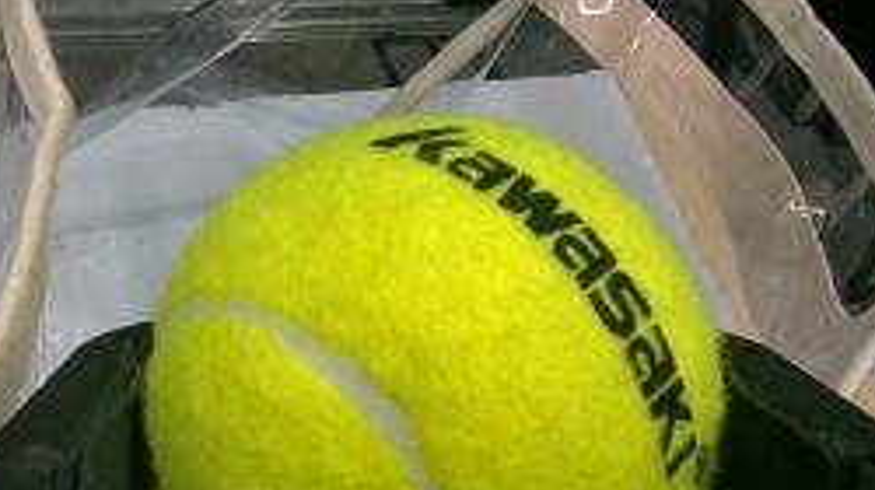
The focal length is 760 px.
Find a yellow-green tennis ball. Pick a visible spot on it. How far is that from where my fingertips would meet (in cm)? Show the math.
Where the fingertips would meet: pixel (412, 372), depth ≈ 11.2 cm
Yellow-green tennis ball: pixel (439, 390), depth ≈ 6.6 cm
Ahead = object depth - fingertip depth = 6.6 - 11.2 = -4.6 cm
Right of the fingertips ≈ -0.1 cm
Down from the fingertips ≈ -0.1 cm
Total distance = sqrt(ahead^2 + right^2 + down^2) = sqrt((-4.6)^2 + (-0.1)^2 + (-0.1)^2) = 4.6 cm
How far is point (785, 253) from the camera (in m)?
0.22
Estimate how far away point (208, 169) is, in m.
0.36
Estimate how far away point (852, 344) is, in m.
0.14
